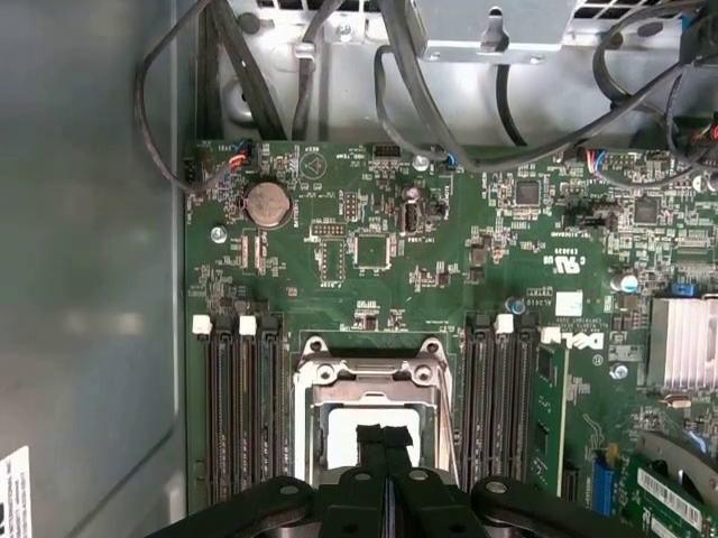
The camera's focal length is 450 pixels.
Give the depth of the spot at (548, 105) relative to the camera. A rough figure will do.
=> The distance between the lens and the spot at (548, 105) is 22 centimeters.
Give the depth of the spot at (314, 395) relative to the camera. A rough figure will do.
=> The distance between the lens and the spot at (314, 395) is 21 centimeters.
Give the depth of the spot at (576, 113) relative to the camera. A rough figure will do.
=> The distance between the lens and the spot at (576, 113) is 23 centimeters.
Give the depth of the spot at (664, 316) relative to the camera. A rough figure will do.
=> The distance between the lens and the spot at (664, 316) is 21 centimeters.
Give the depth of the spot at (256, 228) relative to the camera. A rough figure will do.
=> The distance between the lens and the spot at (256, 228) is 21 centimeters.
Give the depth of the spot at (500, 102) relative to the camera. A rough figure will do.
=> The distance between the lens and the spot at (500, 102) is 21 centimeters.
